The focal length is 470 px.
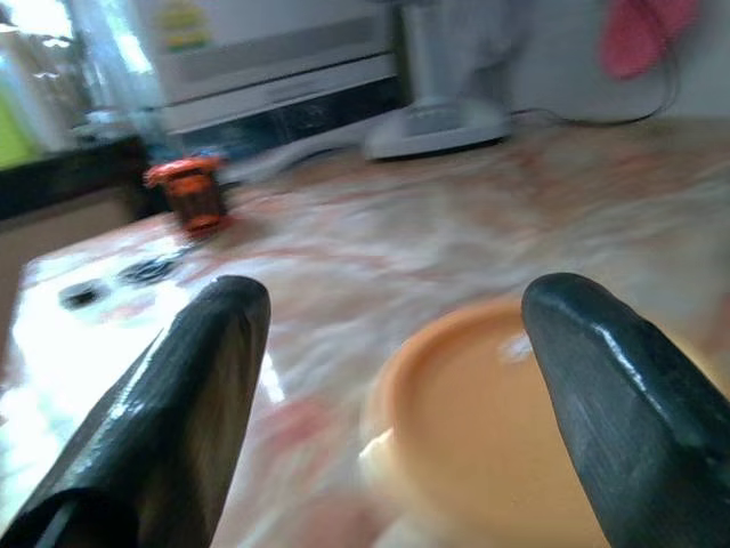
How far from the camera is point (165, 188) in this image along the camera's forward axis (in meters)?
0.586

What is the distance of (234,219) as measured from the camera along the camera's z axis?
64.3cm

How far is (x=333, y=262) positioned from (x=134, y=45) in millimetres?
747

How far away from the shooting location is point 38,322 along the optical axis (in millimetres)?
461

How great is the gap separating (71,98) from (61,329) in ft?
2.522

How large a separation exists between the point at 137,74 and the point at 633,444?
110.5cm

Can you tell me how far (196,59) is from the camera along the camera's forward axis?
2.981ft

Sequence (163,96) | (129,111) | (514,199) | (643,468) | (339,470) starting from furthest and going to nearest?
(129,111), (163,96), (514,199), (339,470), (643,468)

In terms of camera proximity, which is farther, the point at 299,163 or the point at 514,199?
the point at 299,163

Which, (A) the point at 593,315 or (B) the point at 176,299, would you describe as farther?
(B) the point at 176,299

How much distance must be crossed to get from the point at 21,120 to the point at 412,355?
43.16 inches

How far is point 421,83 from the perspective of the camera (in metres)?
0.838

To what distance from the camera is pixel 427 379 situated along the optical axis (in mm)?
199

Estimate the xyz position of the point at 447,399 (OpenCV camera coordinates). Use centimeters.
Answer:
(3.0, 5.0, 18.7)

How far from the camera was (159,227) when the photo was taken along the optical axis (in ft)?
2.253

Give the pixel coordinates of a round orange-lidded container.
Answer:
[492,433]

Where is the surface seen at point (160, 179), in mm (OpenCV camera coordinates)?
(-270, -120, 581)

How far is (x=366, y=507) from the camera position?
213 millimetres
